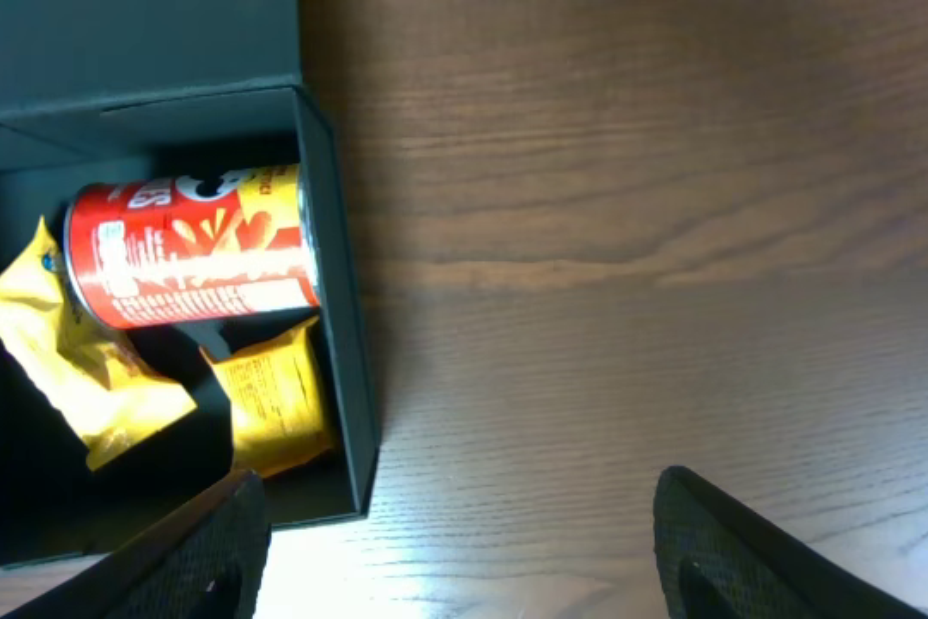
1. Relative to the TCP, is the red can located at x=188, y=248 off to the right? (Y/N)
N.
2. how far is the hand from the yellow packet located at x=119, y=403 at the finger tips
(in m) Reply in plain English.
Straight-line range from the fingertips to the yellow packet located at x=119, y=403: 0.234 m.
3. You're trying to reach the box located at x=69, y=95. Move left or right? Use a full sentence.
Horizontally, the box located at x=69, y=95 is offset from the gripper to the left.
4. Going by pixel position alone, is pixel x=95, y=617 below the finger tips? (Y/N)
Y.
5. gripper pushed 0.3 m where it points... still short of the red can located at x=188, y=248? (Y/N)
N.
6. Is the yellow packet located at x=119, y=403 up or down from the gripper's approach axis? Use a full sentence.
In the gripper's frame, the vertical direction toward the yellow packet located at x=119, y=403 is down.
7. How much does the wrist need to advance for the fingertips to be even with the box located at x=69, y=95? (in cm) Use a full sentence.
The remaining forward travel before the fingers are even with the box located at x=69, y=95 is 15.5 cm.
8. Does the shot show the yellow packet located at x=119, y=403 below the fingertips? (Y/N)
N.
